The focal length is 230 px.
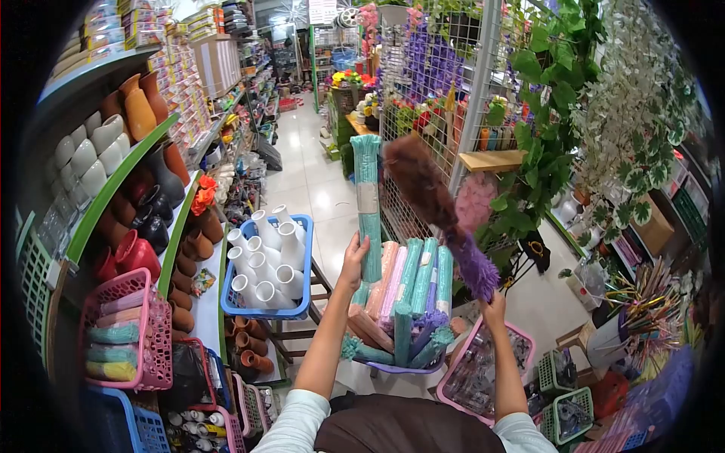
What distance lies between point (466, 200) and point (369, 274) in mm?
505

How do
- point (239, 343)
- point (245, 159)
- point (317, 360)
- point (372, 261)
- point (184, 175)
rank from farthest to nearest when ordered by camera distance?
point (245, 159), point (239, 343), point (184, 175), point (372, 261), point (317, 360)

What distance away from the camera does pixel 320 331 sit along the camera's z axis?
1.340 feet

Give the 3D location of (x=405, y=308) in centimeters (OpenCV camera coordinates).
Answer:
(8.9, 21.2, 58.3)

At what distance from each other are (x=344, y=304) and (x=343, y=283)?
0.04m

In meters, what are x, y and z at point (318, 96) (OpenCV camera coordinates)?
(-0.927, -2.277, 3.479)

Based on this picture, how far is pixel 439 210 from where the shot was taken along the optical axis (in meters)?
0.33

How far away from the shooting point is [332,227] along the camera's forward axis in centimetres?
221.1

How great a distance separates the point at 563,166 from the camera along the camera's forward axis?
666 millimetres

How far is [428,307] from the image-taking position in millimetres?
662

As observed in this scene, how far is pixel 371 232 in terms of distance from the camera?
464 millimetres

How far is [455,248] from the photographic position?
382mm

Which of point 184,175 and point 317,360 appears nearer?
point 317,360

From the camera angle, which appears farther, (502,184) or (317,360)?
(502,184)

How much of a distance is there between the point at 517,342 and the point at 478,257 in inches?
26.46

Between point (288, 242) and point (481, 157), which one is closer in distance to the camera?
point (481, 157)

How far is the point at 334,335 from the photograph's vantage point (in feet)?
1.36

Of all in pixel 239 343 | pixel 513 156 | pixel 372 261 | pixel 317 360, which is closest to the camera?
pixel 317 360

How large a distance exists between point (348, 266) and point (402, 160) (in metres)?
0.24

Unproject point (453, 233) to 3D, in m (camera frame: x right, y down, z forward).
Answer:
(0.136, 0.009, 0.370)

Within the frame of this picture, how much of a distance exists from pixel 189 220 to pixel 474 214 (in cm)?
129.5

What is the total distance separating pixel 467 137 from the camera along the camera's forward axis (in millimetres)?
651

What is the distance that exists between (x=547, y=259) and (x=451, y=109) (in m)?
1.66
